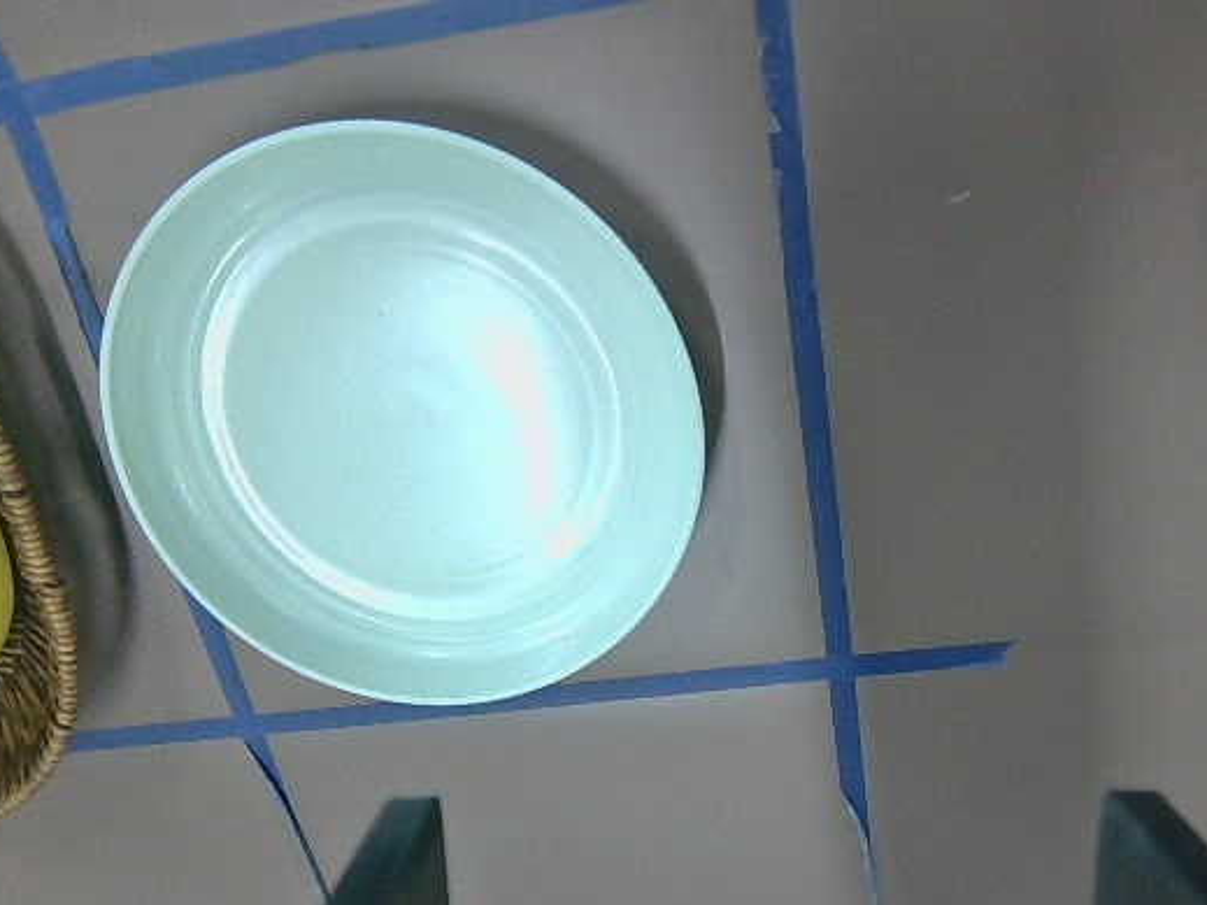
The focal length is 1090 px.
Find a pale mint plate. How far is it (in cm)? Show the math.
Position in the image: (405, 419)
Opposite edges: (179, 190), (623, 634)
Size in pixels = √((623 - 179)² + (634 - 190)²) = 628 px
Physical size ≈ 19.5 cm
Distance from the camera = focal length × physical size / size in pixels = 1090 × 19.5 / 628 = 33.8 cm
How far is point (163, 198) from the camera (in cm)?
34.8
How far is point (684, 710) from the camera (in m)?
0.420
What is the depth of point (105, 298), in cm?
36.4
